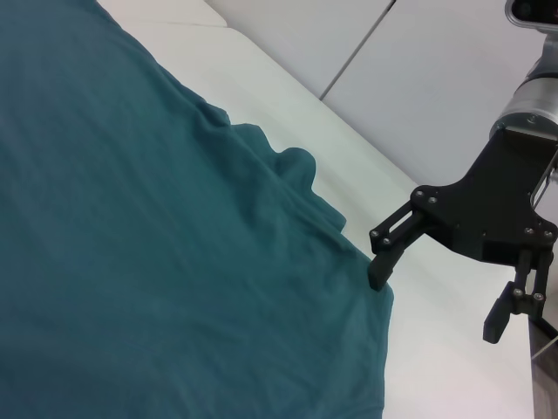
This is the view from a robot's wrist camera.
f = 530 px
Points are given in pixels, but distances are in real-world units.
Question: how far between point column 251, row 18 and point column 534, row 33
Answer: Approximately 401 mm.

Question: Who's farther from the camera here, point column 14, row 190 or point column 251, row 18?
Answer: Point column 251, row 18.

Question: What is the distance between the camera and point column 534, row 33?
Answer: Approximately 679 mm.

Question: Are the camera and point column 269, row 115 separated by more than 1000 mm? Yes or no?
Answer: No.

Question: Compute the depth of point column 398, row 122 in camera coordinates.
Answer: Approximately 787 mm.

